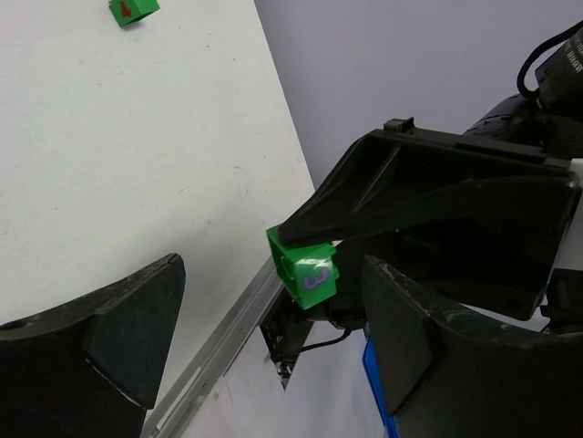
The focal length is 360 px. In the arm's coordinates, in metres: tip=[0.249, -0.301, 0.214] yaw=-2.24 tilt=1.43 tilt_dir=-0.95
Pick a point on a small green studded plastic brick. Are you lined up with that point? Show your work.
Small green studded plastic brick: pixel (308, 273)
Spot straight below the gripper: (11, 298)
Gap right in the picture ≈ 0.026 m
Gap up in the picture ≈ 0.000 m
Picture right, in the arm's axes = (cos(yaw), sin(yaw)) = (cos(-2.24), sin(-2.24)) = (-0.620, -0.784)
Picture up, in the arm's axes = (-sin(yaw), cos(yaw)) = (0.784, -0.620)
Move = gap right · picture right + gap up · picture up = 0.026 · (-0.620, -0.784) + 0.000 · (0.784, -0.620) = (-0.016, -0.020) m
Target = tip + move = (0.249, -0.301) + (-0.016, -0.020) = (0.233, -0.321) m
Length of the move = √((-0.016)² + (-0.020)²) = 0.026 m
Lined up (within 0.02 m)? 0.026 ≥ 0.02, so no
